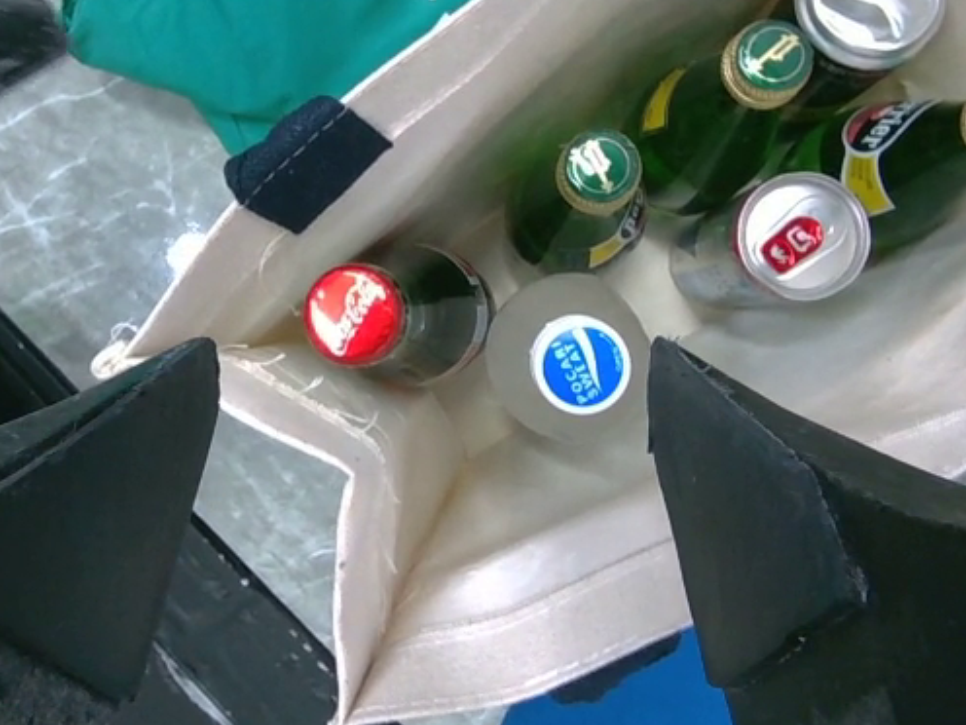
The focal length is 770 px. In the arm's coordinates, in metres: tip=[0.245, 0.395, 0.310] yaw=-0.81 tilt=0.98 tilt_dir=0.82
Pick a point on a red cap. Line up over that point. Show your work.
Red cap: pixel (355, 306)
Where the gripper would land: (481, 347)
Error right in the image ≈ -0.026 m
Error up in the image ≈ 0.011 m
Image right, in the arm's axes = (cos(yaw), sin(yaw)) = (cos(-0.81), sin(-0.81)) = (0.689, -0.724)
Image up, in the arm's axes = (-sin(yaw), cos(yaw)) = (0.724, 0.689)
Move = error right × image right + error up × image up = -0.026 × (0.689, -0.724) + 0.011 × (0.724, 0.689) = (-0.010, 0.026) m
Goal = tip + move = (0.245, 0.395) + (-0.010, 0.026) = (0.235, 0.421) m
Length of the move = √((-0.010)² + 0.026²) = 0.028 m
Already lined up (within 0.02 m)? 0.028 ≥ 0.02, so no
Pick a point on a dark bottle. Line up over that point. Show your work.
Dark bottle: pixel (404, 314)
Where the gripper would land: (481, 347)
Error right in the image ≈ -0.014 m
Error up in the image ≈ 0.010 m
Image right, in the arm's axes = (cos(yaw), sin(yaw)) = (cos(-0.81), sin(-0.81)) = (0.689, -0.724)
Image up, in the arm's axes = (-sin(yaw), cos(yaw)) = (0.724, 0.689)
Move = error right × image right + error up × image up = -0.014 × (0.689, -0.724) + 0.010 × (0.724, 0.689) = (-0.002, 0.017) m
Goal = tip + move = (0.245, 0.395) + (-0.002, 0.017) = (0.243, 0.412) m
Length of the move = √((-0.002)² + 0.017²) = 0.017 m
Already lined up (within 0.02 m)? 0.017 < 0.02, so yes
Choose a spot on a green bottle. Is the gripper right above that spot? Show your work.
Green bottle: pixel (910, 158)
Where the gripper would land: (481, 347)
Error right in the image ≈ 0.169 m
Error up in the image ≈ 0.073 m
Image right, in the arm's axes = (cos(yaw), sin(yaw)) = (cos(-0.81), sin(-0.81)) = (0.689, -0.724)
Image up, in the arm's axes = (-sin(yaw), cos(yaw)) = (0.724, 0.689)
Move = error right × image right + error up × image up = 0.169 × (0.689, -0.724) + 0.073 × (0.724, 0.689) = (0.169, -0.072) m
Goal = tip + move = (0.245, 0.395) + (0.169, -0.072) = (0.414, 0.323) m
Length of the move = √(0.169² + (-0.072)²) = 0.184 m
Lined up (within 0.02 m)? 0.184 ≥ 0.02, so no
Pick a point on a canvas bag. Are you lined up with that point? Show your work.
Canvas bag: pixel (507, 564)
Where the gripper would land: (481, 347)
Error right in the image ≈ 0.012 m
Error up in the image ≈ -0.066 m
Image right, in the arm's axes = (cos(yaw), sin(yaw)) = (cos(-0.81), sin(-0.81)) = (0.689, -0.724)
Image up, in the arm's axes = (-sin(yaw), cos(yaw)) = (0.724, 0.689)
Move = error right × image right + error up × image up = 0.012 × (0.689, -0.724) + (-0.066) × (0.724, 0.689) = (-0.040, -0.054) m
Goal = tip + move = (0.245, 0.395) + (-0.040, -0.054) = (0.205, 0.341) m
Length of the move = √((-0.040)² + (-0.054)²) = 0.067 m
Lined up (within 0.02 m)? 0.067 ≥ 0.02, so no
